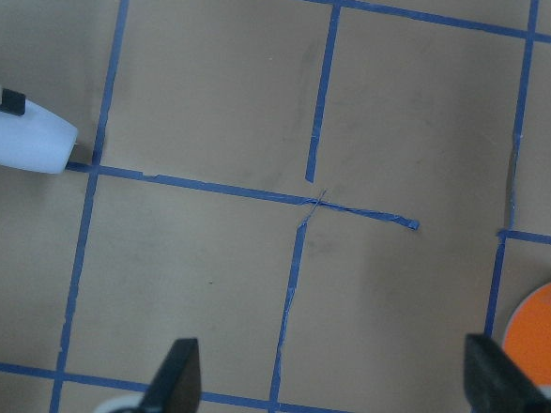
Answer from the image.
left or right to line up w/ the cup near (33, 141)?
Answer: left
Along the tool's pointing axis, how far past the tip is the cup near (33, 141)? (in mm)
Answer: 287 millimeters
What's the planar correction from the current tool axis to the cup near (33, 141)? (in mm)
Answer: left 278 millimeters / up 73 millimeters
